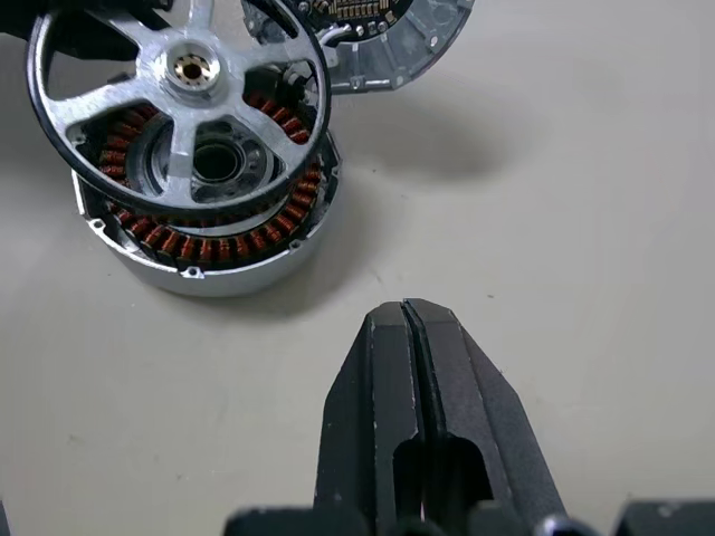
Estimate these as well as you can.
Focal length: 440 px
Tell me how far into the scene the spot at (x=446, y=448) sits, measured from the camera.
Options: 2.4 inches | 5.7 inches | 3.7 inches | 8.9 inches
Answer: 2.4 inches
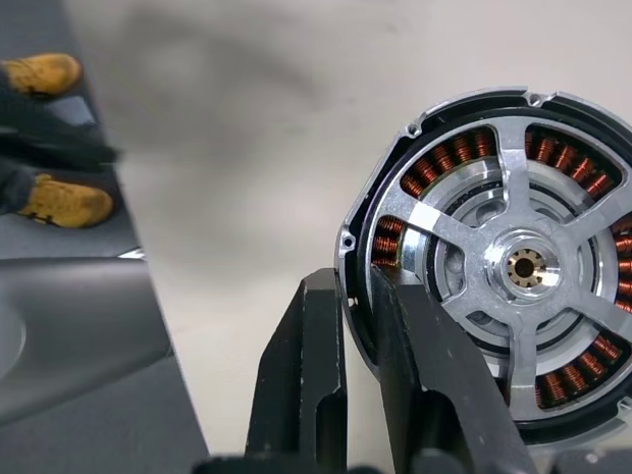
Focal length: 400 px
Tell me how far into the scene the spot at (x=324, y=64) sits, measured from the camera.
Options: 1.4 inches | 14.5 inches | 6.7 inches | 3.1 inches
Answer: 6.7 inches
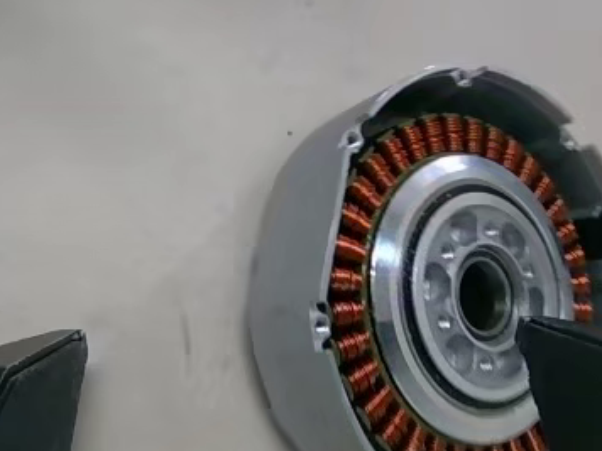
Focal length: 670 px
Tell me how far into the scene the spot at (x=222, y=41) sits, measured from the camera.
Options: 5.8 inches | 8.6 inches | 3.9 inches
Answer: 5.8 inches
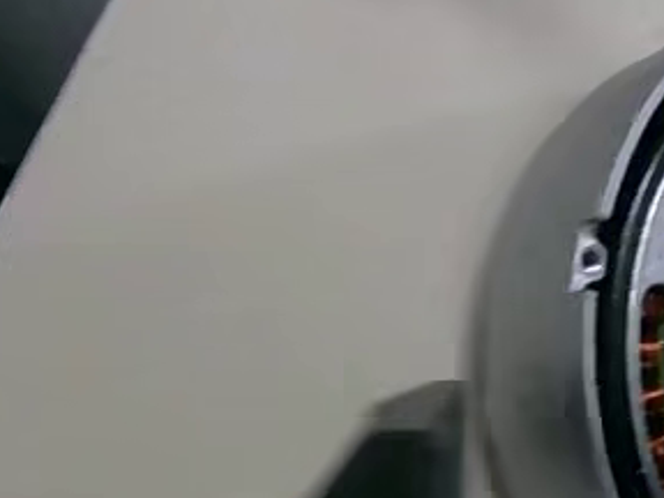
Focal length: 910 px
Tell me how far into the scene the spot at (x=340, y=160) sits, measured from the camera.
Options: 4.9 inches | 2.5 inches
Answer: 4.9 inches
